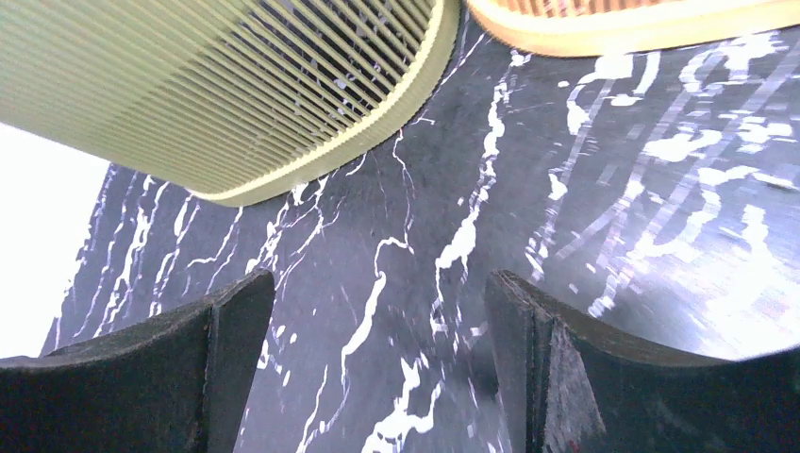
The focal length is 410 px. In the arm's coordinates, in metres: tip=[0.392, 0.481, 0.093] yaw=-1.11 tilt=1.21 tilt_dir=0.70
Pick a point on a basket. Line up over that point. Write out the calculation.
Basket: pixel (228, 94)
Going straight down, the gripper lands at: (451, 294)
Error right in the picture ≈ -0.075 m
Error up in the picture ≈ 0.093 m
Picture right, in the arm's axes = (cos(yaw), sin(yaw)) = (cos(-1.11), sin(-1.11)) = (0.445, -0.896)
Picture up, in the arm's axes = (-sin(yaw), cos(yaw)) = (0.896, 0.445)
Move = error right × picture right + error up × picture up = -0.075 × (0.445, -0.896) + 0.093 × (0.896, 0.445) = (0.050, 0.109) m
New position = tip + move = (0.392, 0.481) + (0.050, 0.109) = (0.442, 0.590) m
Length of the move = √(0.050² + 0.109²) = 0.120 m
Lined up to begin with (within 0.02 m)? 0.120 ≥ 0.02, so no
